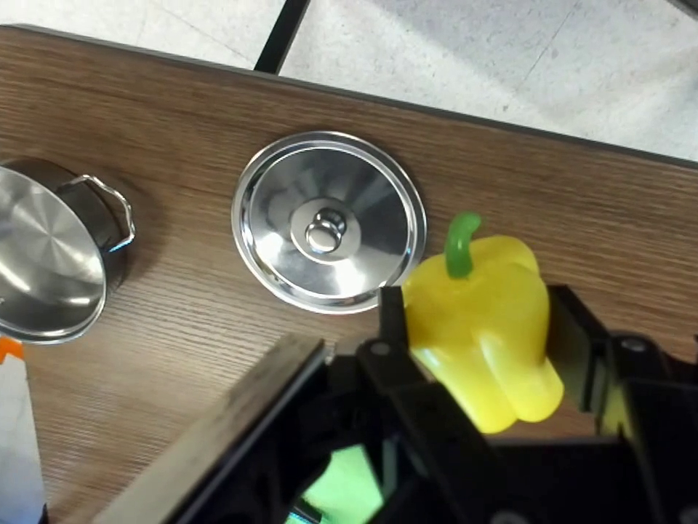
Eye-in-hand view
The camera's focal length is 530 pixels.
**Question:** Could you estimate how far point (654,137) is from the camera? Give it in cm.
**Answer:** It's about 87.5 centimetres away.

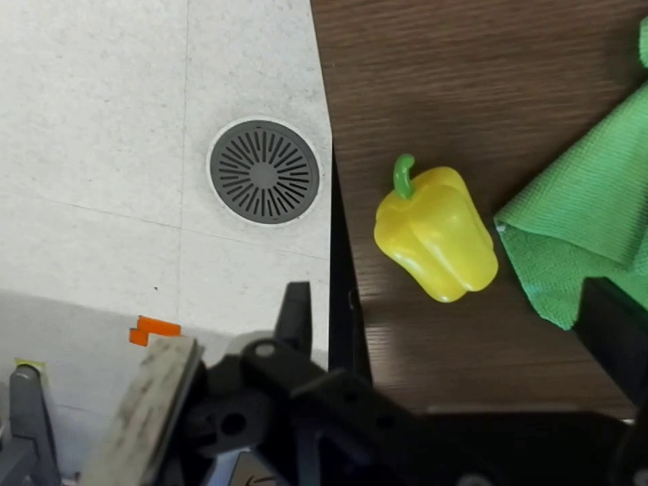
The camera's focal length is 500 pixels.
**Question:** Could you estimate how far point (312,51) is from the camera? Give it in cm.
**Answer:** It's about 92.2 centimetres away.

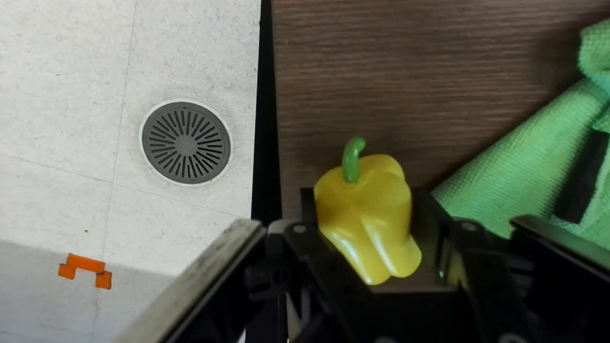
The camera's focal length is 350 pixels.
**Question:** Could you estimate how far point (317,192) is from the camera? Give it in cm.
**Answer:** It's about 16.3 centimetres away.

